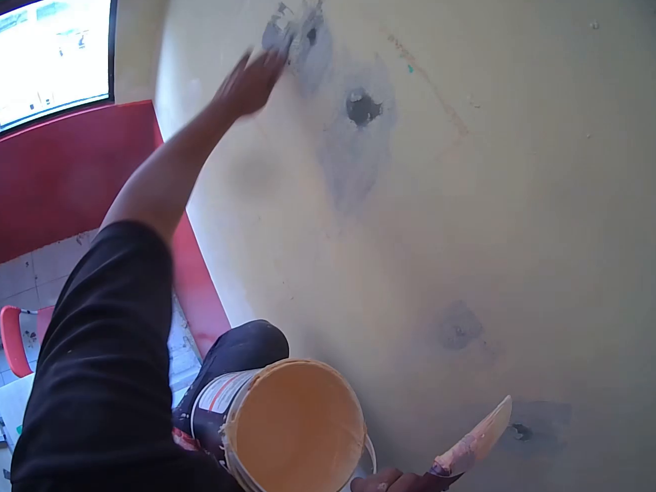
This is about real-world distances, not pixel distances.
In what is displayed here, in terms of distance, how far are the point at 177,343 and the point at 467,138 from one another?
2111mm

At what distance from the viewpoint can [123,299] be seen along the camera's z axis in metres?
0.18

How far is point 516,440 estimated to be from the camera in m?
0.28

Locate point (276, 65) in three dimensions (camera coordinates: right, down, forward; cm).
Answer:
(-8.0, -30.8, 45.2)

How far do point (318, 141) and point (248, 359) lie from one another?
36.2cm

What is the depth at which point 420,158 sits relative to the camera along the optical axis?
0.33 metres

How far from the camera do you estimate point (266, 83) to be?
444 mm

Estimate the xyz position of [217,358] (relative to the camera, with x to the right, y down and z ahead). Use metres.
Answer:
(-0.187, 0.192, 0.477)

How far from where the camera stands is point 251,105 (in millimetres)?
439

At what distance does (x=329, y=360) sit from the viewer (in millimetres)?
600

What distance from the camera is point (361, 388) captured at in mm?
525

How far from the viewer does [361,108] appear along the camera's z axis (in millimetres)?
375

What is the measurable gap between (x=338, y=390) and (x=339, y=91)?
0.40 metres

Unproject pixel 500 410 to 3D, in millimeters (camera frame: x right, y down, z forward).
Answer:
(152, 137, 206)

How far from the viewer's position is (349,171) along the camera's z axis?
425 millimetres
